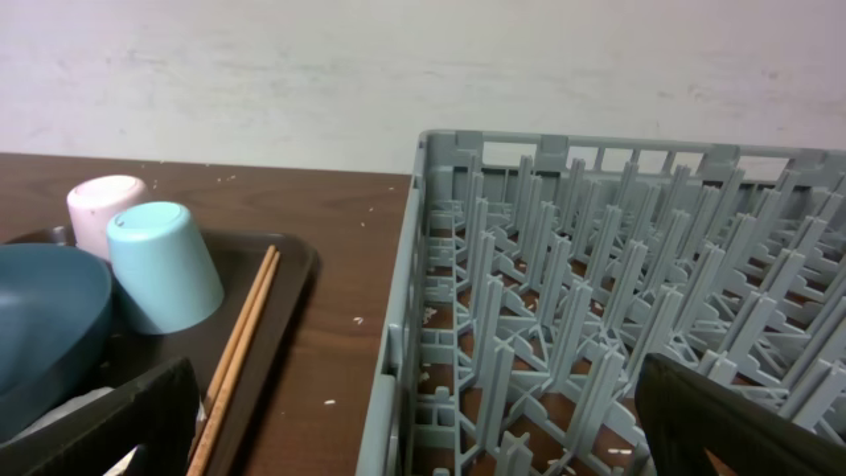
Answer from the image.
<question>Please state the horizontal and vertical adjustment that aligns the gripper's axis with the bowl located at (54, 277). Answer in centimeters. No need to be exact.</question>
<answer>left by 30 cm / down by 10 cm</answer>
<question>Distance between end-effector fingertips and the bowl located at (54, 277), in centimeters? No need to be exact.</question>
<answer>roughly 39 cm</answer>
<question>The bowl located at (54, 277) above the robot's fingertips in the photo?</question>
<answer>yes</answer>
